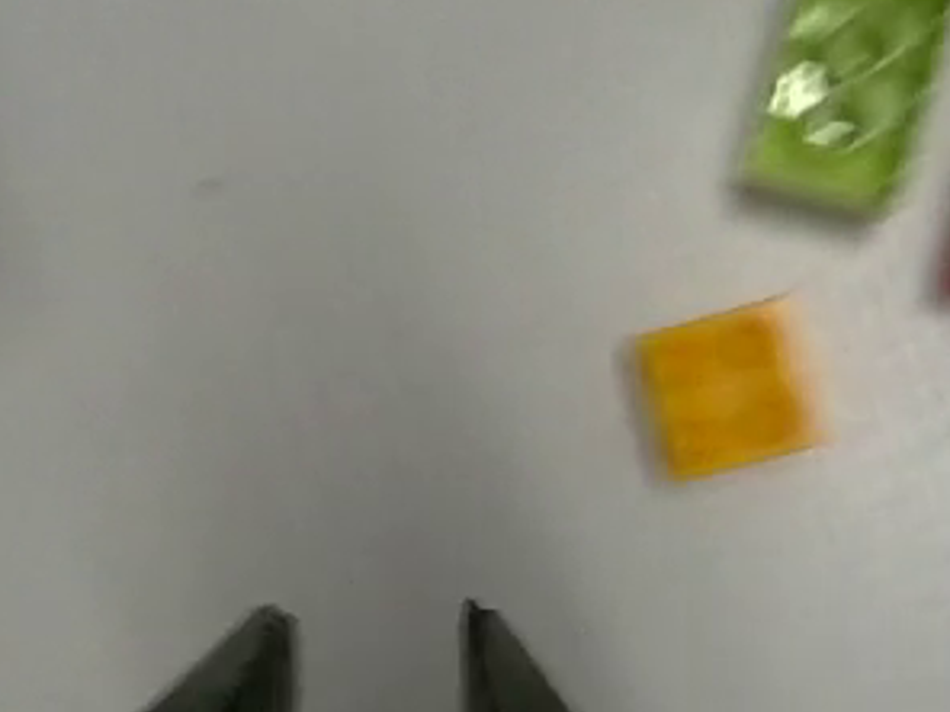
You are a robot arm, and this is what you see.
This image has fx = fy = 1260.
Trimming the picture strip by strip from its top, does the square light green lego located at [839, 113] survive longer than the yellow-orange lego located at [726, 392]?

no

Sweeping a ruler's edge bottom-to-top across the picture, which object does it meet first, the square light green lego located at [839, 113] or the yellow-orange lego located at [726, 392]?

the yellow-orange lego

